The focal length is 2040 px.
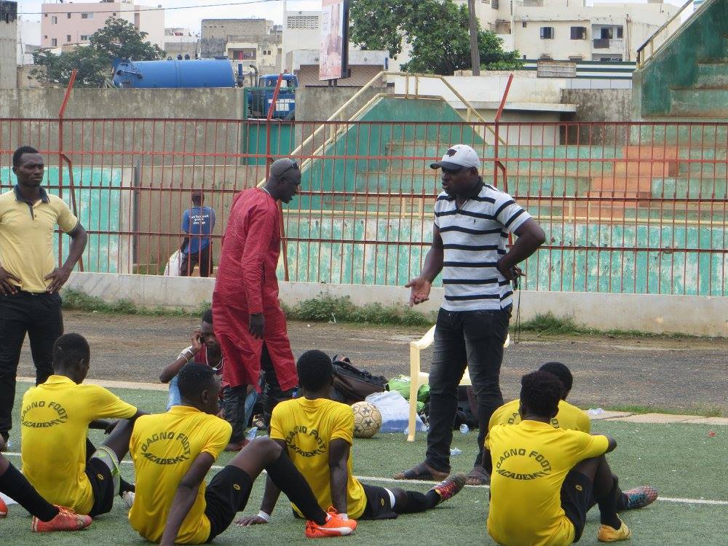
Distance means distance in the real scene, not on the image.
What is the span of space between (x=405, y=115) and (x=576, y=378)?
26206 millimetres

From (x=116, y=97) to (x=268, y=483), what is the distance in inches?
1736

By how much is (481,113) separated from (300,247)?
101 ft

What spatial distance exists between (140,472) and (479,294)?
2.97 m

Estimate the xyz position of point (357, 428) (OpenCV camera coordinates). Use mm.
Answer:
(-46, 1035, 13614)

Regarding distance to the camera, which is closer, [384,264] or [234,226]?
[234,226]

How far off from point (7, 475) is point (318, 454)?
149cm

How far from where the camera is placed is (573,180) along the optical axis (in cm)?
2855

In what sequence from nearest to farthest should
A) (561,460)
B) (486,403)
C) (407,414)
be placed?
(561,460) → (486,403) → (407,414)

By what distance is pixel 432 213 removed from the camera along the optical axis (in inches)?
1104

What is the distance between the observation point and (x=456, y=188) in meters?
11.1

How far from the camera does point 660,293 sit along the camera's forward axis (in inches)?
999

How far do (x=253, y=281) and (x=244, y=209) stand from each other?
506 millimetres

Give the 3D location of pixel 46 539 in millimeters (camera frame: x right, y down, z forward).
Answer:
(-1393, 1166, 8958)

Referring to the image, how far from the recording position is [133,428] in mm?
9376

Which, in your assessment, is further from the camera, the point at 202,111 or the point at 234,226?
the point at 202,111

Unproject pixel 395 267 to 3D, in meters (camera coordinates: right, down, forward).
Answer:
(0.42, -0.07, 26.95)

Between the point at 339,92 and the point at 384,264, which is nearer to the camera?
the point at 384,264

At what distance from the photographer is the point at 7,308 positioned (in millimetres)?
12592

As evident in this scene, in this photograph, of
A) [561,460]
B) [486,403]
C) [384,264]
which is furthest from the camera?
[384,264]

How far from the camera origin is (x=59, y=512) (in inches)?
360

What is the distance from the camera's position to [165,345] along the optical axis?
22565 mm

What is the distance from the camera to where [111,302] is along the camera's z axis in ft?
90.2
